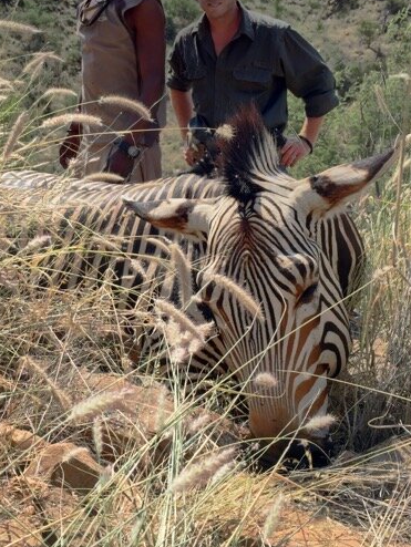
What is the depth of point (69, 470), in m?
2.334
